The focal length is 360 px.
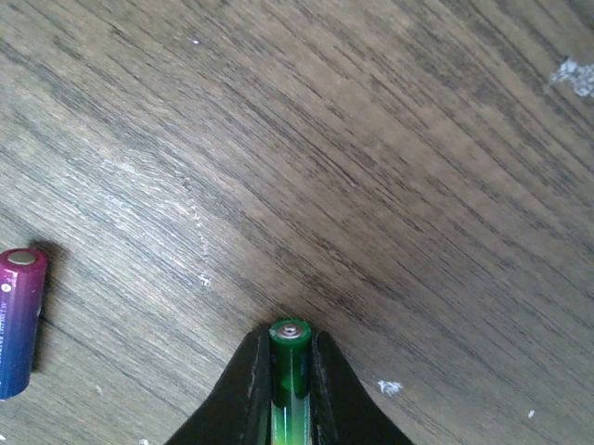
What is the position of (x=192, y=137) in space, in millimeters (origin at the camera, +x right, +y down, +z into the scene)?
(-23, -19, 82)

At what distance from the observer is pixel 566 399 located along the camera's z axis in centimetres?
9.6

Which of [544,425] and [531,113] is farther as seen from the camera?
[544,425]

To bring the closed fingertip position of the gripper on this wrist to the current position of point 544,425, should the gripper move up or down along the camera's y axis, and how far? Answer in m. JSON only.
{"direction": "down", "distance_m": 0.022}

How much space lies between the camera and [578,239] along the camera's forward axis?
8.2 cm

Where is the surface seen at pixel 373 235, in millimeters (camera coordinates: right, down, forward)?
(18, 3, 86)

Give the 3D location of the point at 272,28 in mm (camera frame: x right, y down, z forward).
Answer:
(-5, -40, 73)

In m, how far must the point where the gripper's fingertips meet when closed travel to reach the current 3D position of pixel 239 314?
0.02

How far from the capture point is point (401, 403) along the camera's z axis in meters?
0.10

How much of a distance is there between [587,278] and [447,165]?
0.146 feet

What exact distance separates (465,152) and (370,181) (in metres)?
0.02

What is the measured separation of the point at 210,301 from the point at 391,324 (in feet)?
0.15

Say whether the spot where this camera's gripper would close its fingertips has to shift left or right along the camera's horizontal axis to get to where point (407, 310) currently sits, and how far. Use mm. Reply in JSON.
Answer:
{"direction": "right", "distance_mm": 27}

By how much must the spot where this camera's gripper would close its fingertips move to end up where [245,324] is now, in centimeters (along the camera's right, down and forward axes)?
(-1.5, -0.7, 0.1)

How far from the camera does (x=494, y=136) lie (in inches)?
3.01

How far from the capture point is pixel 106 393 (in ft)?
0.35

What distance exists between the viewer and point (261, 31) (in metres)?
0.07

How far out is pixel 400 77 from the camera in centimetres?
7.4

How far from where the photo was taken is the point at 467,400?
0.323 feet

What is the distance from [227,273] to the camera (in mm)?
92

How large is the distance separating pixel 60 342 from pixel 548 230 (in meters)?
0.13

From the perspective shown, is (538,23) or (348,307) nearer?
(538,23)

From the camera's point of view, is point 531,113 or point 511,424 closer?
point 531,113

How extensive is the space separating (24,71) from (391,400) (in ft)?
0.40

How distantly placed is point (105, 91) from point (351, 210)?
61 mm
